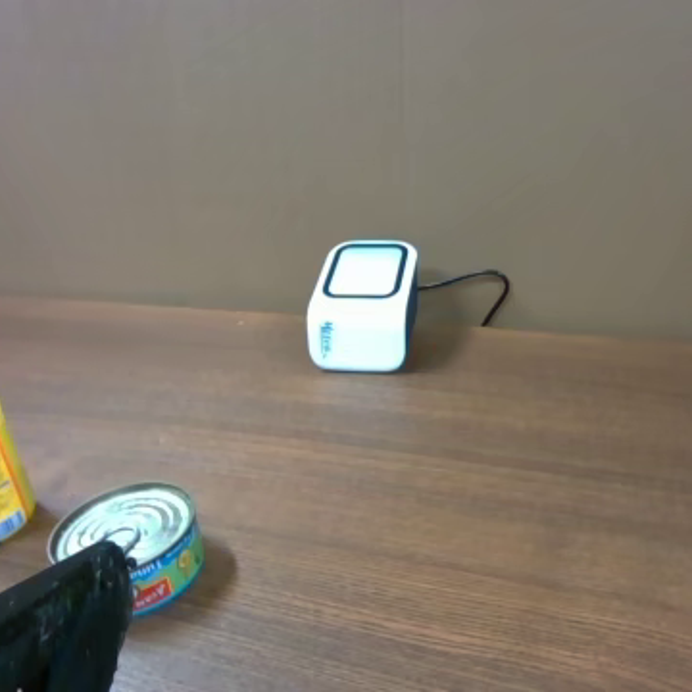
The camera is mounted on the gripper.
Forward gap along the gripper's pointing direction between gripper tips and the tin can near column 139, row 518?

0.200 metres

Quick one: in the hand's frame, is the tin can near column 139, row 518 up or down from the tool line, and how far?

0.160 metres down

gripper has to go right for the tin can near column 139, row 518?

no

